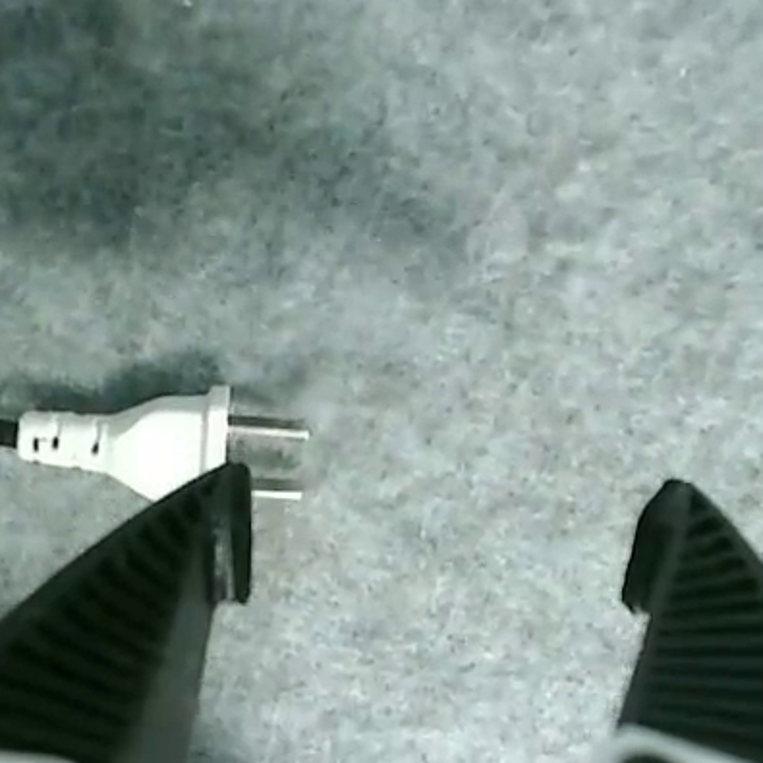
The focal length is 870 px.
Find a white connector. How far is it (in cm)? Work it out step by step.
Location: (170, 439)
Edges: (18, 445), (304, 441)
Apparent size = √((304 - 18)² + (445 - 441)²) = 286 px
Physical size ≈ 5.3 cm
Distance from the camera = focal length × physical size / apparent size = 870 × 5.3 / 286 = 16.1 cm
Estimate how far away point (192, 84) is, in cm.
15.1
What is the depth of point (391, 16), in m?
0.15
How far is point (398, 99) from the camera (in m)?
0.15
